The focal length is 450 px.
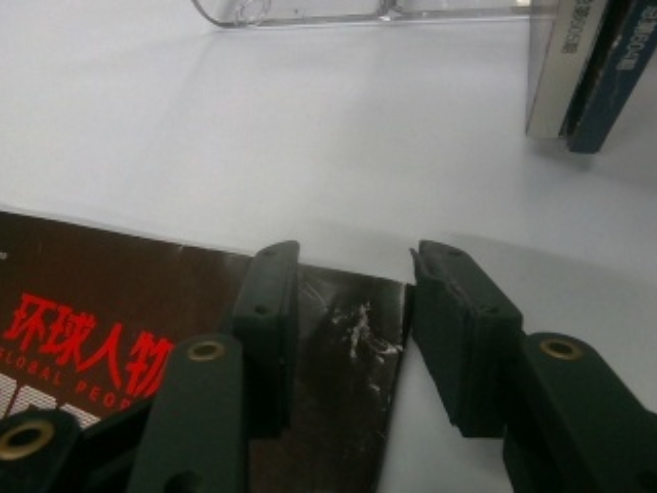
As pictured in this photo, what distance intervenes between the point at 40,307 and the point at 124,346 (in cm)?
4.4

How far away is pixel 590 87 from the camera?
0.09 meters

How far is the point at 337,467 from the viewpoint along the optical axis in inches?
3.82

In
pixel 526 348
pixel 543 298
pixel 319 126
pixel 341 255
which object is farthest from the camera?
pixel 319 126

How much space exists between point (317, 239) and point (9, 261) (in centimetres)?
12.5

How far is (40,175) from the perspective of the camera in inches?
7.43

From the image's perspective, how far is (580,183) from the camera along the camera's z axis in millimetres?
107

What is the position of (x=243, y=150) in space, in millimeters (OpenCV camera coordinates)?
(-29, -32, 151)

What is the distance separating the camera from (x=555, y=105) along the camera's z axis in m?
0.10

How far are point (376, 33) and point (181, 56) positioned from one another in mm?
86

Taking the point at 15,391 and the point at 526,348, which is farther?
the point at 15,391

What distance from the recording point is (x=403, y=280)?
0.369 ft

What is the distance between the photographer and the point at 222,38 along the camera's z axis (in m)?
0.18

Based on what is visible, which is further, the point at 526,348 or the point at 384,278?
the point at 384,278

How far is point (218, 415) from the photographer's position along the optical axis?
5.5 centimetres

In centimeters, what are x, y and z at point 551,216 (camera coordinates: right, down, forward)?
(5.3, -0.7, 10.6)

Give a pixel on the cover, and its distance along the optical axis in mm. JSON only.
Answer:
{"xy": [91, 317], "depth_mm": 141}
